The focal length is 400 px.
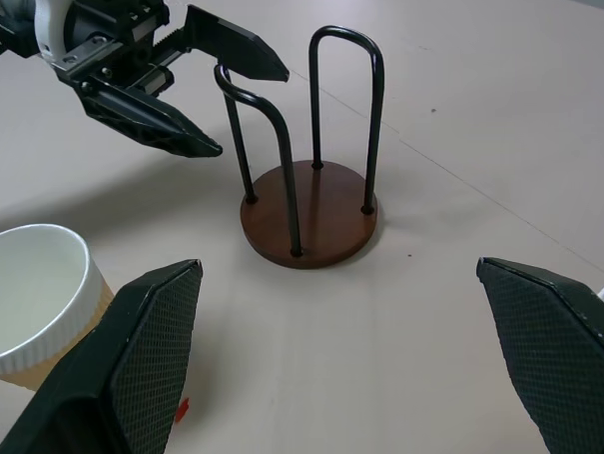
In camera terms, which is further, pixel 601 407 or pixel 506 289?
pixel 506 289

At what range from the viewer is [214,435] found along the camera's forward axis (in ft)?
0.68

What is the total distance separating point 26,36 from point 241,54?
122 mm

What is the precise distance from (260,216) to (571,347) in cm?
24.5

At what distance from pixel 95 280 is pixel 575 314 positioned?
0.18 m

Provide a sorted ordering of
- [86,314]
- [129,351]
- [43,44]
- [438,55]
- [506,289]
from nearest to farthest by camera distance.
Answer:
[129,351]
[506,289]
[86,314]
[43,44]
[438,55]

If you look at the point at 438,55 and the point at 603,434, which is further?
the point at 438,55

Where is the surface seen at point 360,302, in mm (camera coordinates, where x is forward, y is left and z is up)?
(254, -38, -49)

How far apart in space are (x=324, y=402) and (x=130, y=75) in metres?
0.21

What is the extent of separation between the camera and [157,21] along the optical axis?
0.23m

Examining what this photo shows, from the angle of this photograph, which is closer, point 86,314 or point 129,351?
point 129,351

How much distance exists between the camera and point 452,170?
32.8 centimetres

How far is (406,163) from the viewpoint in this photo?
33.6cm

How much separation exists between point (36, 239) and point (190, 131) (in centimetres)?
9.6

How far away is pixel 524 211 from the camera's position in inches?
11.68

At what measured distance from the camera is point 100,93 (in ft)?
0.67

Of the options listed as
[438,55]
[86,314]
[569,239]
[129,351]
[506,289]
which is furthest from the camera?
[438,55]

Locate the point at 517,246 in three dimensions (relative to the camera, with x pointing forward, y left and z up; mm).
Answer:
(276, -151, -14)

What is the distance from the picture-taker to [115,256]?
0.29 m

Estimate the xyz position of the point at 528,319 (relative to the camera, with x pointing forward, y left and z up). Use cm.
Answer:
(8.1, -4.7, -1.9)

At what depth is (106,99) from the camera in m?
0.20

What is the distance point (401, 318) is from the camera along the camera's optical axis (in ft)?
0.80

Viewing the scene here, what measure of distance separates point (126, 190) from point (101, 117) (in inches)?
5.06
